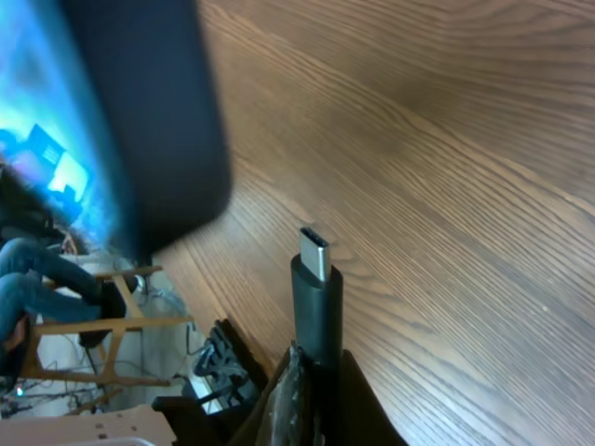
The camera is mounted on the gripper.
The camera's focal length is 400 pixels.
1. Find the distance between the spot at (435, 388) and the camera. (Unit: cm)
36.1 centimeters.
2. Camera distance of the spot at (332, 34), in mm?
483 millimeters.
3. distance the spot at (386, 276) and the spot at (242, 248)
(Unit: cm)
23.7 centimeters.
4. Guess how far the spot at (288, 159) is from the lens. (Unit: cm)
52.1 centimeters.
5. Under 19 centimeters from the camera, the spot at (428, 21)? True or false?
False.
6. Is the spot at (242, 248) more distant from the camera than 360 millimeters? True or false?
True.
